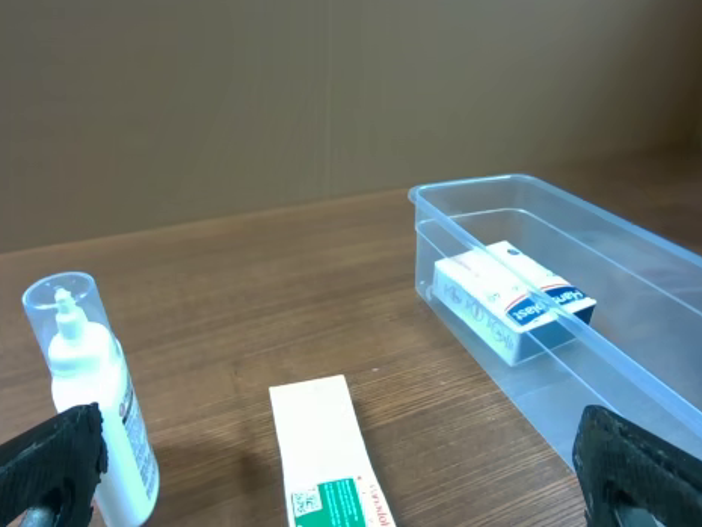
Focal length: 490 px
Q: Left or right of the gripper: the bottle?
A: Left.
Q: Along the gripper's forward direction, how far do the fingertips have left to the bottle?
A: 0.107 meters.
